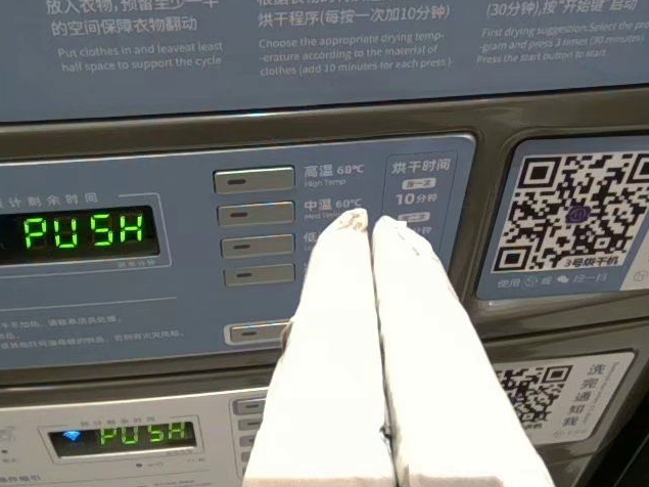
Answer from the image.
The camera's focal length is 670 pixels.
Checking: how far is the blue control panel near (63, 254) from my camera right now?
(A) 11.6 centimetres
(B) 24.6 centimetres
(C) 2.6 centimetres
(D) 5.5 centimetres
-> (B) 24.6 centimetres
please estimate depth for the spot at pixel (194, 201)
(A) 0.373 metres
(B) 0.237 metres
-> (B) 0.237 metres
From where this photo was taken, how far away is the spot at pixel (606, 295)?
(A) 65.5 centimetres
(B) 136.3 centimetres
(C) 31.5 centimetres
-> (C) 31.5 centimetres
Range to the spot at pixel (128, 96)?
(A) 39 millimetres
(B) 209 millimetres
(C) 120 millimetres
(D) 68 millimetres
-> (B) 209 millimetres
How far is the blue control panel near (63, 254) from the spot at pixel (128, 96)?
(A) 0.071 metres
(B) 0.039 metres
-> (A) 0.071 metres
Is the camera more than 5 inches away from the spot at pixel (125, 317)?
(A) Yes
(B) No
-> (A) Yes
